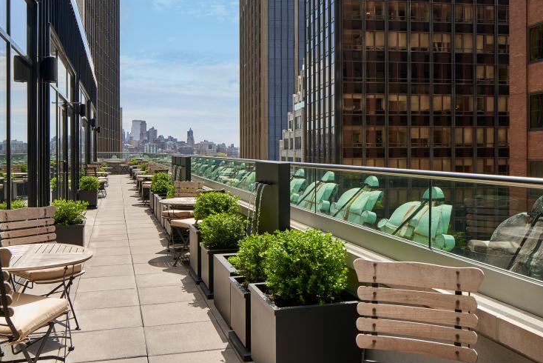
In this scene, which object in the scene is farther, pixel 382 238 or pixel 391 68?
pixel 391 68

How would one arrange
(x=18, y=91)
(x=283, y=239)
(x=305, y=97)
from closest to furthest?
(x=283, y=239) < (x=18, y=91) < (x=305, y=97)

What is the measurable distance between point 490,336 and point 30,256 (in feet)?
15.0

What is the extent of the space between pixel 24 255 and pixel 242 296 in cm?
250

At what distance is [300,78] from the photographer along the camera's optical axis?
3107 inches

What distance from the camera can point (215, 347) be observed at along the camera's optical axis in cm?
527

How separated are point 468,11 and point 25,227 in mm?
64964

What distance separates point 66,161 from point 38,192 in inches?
265

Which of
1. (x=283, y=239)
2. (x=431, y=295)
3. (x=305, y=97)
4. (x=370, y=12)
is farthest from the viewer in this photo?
(x=305, y=97)

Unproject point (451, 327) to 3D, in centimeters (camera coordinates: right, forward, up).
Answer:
(116, 333, -93)

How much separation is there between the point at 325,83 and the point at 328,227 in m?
59.2

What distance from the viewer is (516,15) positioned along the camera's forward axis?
108ft

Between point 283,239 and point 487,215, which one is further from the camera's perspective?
point 283,239

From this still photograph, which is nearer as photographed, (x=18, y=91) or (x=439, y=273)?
(x=439, y=273)

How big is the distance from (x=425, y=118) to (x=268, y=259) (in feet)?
199

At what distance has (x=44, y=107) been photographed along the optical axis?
404 inches

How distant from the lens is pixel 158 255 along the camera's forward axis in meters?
10.1

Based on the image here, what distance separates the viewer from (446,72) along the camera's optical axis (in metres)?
61.8

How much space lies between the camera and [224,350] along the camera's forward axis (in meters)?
5.21

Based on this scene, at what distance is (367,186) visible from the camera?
5626mm

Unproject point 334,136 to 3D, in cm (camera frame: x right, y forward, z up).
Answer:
(756, 6165, 544)

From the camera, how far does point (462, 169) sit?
209 ft

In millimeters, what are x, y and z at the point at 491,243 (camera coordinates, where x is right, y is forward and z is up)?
(1601, 3768, -449)
